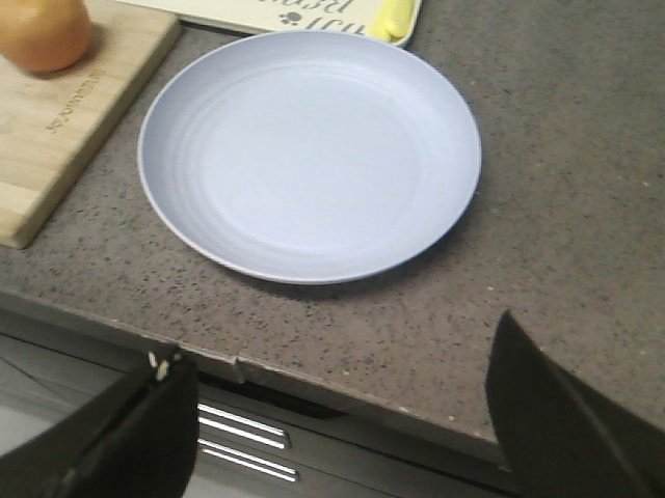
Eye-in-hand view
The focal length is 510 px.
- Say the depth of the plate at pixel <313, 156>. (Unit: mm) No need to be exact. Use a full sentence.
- The plate at pixel <313, 156> is at a depth of 371 mm.
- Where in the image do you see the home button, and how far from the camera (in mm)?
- This photo doesn't show any home button.
